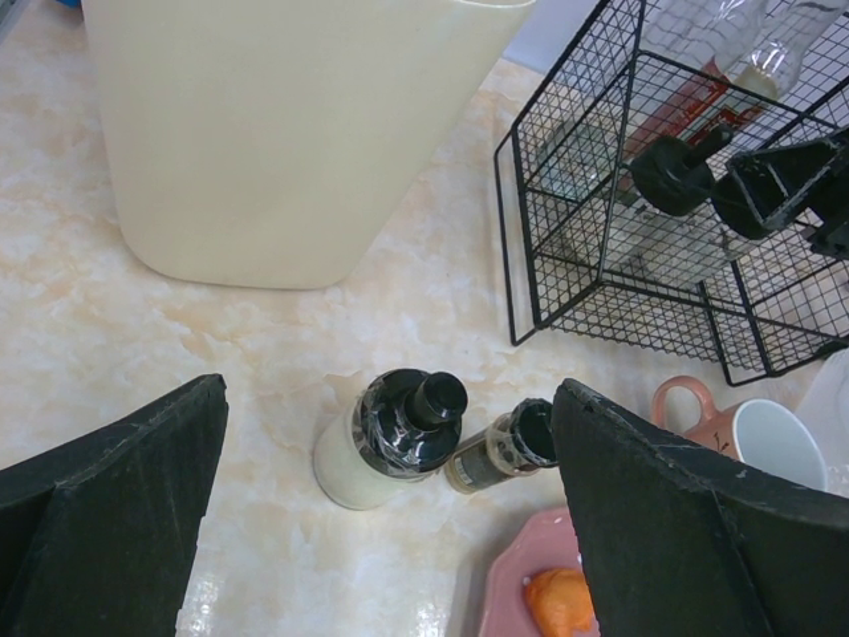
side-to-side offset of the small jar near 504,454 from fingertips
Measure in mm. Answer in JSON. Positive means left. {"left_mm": -73}
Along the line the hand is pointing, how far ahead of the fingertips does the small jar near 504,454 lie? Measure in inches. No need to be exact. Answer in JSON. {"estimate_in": 3}
